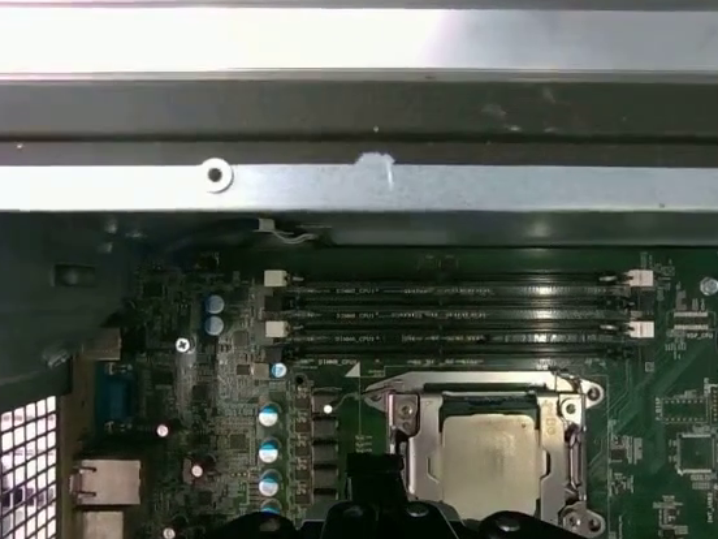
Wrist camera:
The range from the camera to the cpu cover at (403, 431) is 216 millimeters.
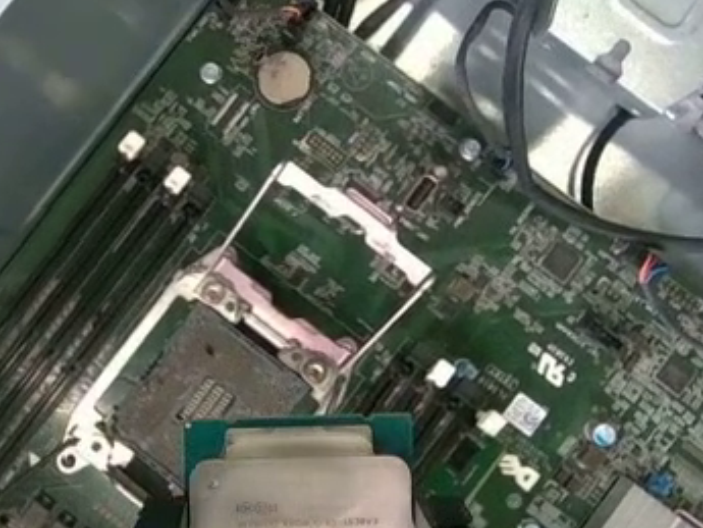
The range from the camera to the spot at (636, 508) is 303 millimeters.
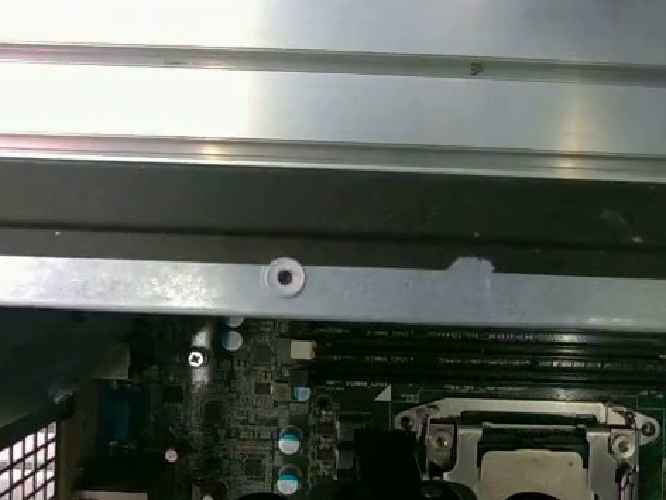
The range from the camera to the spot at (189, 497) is 218 millimeters.
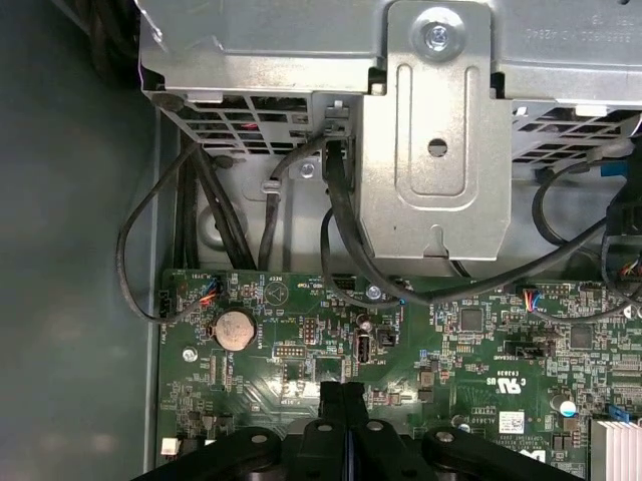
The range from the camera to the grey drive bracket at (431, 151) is 128 millimeters.
